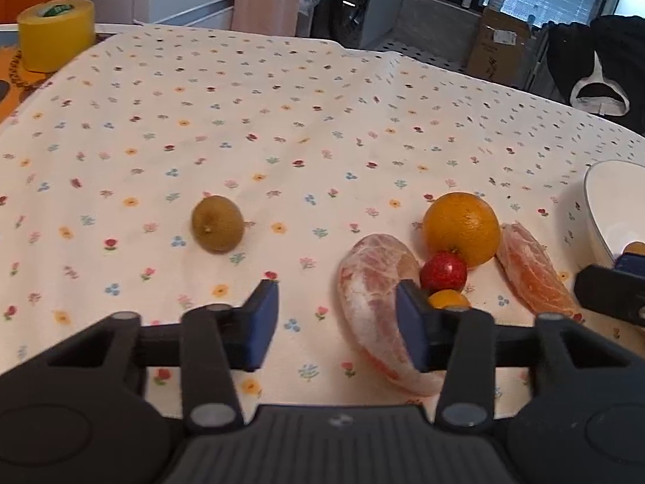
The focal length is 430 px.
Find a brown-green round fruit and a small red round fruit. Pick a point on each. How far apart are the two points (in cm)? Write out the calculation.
Brown-green round fruit: pixel (217, 224), depth ≈ 20.0 cm
Small red round fruit: pixel (443, 271), depth ≈ 20.5 cm
Difference across the image ≈ 11.2 cm
Depth difference = 20.5 - 20.0 = 0.5 cm
Total distance = sqrt(difference across the image^2 + depth difference^2) = sqrt(11.2^2 + 0.5^2) = 11.2 cm
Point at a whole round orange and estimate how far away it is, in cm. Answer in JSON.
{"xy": [460, 229], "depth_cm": 21.4}
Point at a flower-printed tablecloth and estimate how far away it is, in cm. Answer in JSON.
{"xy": [240, 126], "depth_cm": 29.9}
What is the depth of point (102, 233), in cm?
19.9
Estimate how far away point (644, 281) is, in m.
0.130
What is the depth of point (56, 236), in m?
0.174
